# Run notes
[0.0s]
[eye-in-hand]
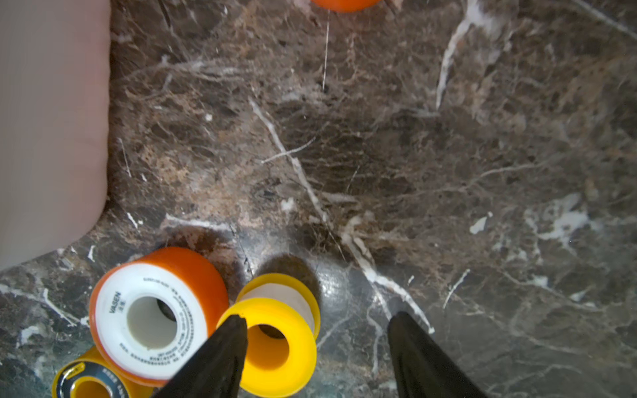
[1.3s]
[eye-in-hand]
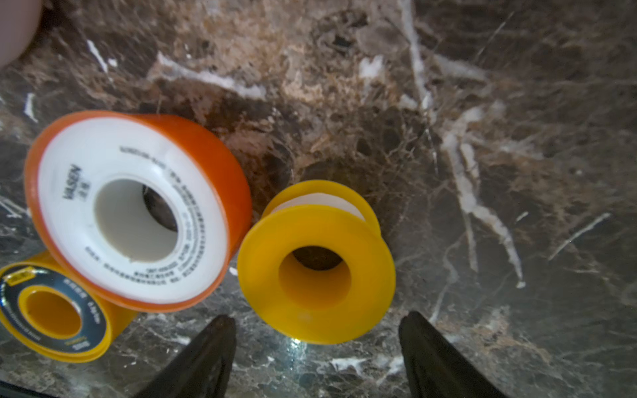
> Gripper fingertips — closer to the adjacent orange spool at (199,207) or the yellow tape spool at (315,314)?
the yellow tape spool
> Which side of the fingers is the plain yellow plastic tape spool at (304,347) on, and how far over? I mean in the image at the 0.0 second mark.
0.8 cm to the left
